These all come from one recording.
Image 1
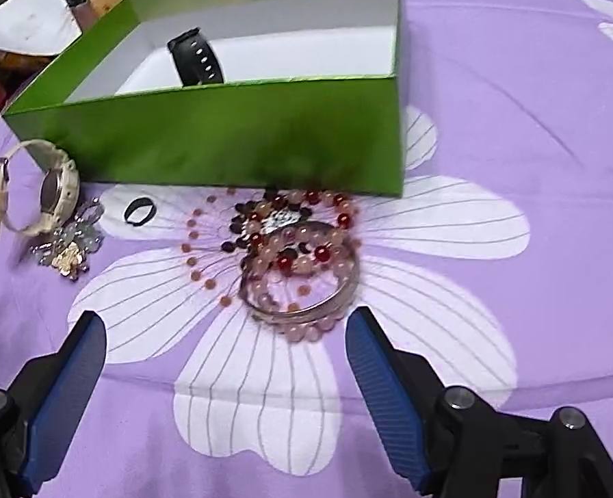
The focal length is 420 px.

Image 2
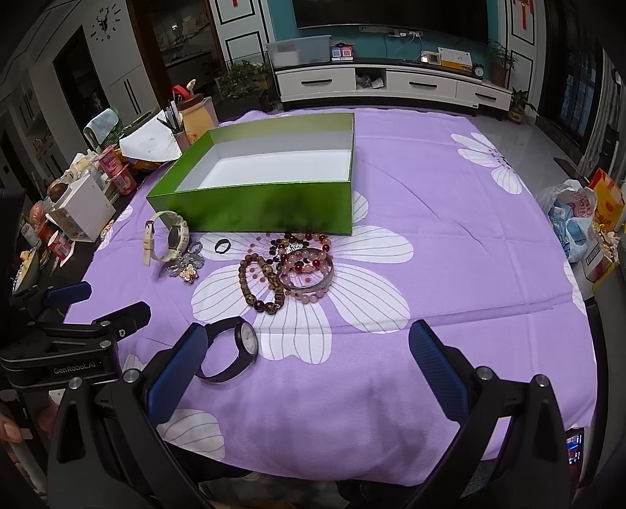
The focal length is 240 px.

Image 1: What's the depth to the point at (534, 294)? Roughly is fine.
178 millimeters.
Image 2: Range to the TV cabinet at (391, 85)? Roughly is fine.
1440 millimeters.
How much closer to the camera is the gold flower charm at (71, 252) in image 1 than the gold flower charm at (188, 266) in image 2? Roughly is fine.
37 millimeters.
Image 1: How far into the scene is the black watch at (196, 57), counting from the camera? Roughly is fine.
259 millimeters.
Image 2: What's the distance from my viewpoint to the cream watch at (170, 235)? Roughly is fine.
292 millimeters.
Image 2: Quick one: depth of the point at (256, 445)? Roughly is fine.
152 millimeters.
